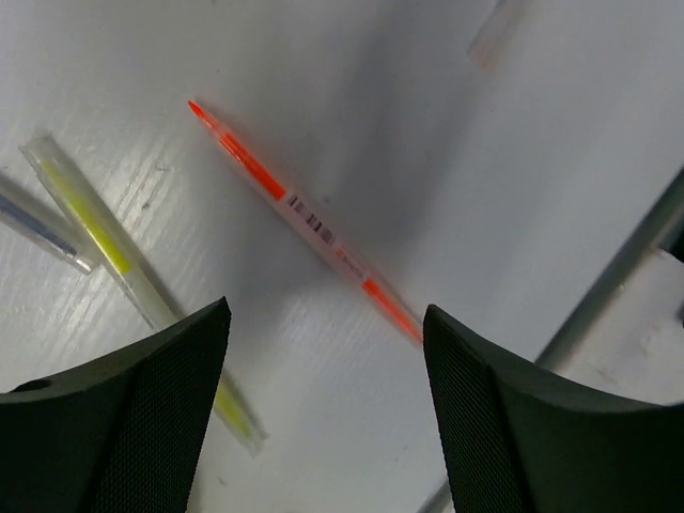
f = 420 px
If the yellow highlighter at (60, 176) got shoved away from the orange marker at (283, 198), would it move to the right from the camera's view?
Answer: no
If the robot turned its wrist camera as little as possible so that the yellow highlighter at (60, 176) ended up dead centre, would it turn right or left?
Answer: left
